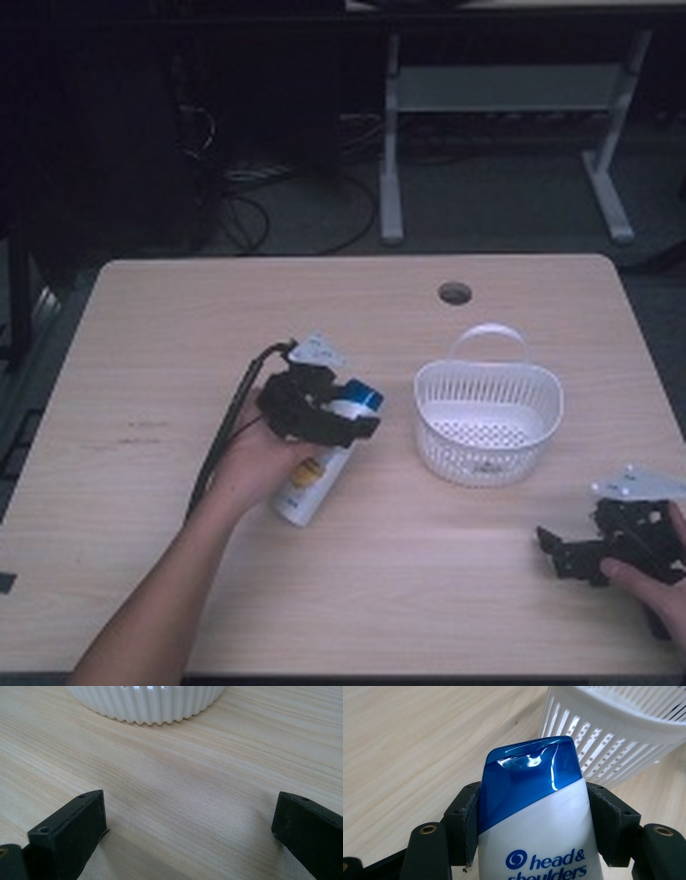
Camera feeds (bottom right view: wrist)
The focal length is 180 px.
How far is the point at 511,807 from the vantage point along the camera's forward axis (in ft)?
0.26

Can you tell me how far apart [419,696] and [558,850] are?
0.26 m

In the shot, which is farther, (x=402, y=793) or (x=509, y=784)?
(x=402, y=793)

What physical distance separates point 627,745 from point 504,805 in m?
0.10

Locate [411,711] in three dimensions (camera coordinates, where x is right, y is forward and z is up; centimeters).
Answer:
(-12.6, 22.2, 8.7)

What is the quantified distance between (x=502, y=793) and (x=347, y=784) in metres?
0.17

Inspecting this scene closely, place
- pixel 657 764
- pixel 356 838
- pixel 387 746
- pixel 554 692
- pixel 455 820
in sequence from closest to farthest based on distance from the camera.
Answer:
pixel 455 820 → pixel 554 692 → pixel 356 838 → pixel 387 746 → pixel 657 764

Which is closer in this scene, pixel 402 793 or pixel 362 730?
pixel 402 793

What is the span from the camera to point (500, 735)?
21.8 centimetres

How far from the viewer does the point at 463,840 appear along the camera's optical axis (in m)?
0.07

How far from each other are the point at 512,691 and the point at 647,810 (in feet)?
0.75

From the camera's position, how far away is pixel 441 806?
0.17 meters

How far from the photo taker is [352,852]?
14.2 cm

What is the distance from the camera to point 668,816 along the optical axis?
18.7 cm

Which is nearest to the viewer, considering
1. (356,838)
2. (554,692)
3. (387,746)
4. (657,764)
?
(554,692)

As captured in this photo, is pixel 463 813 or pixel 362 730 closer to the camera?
pixel 463 813

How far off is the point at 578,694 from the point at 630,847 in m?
0.09

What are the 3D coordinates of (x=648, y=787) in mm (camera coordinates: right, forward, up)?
(152, 203, -5)

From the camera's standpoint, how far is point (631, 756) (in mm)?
131

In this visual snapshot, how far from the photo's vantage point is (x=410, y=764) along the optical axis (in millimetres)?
185

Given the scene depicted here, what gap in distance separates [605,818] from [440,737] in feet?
0.62

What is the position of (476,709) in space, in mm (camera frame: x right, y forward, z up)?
(-49, 235, 95)

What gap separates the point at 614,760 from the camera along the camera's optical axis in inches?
5.43
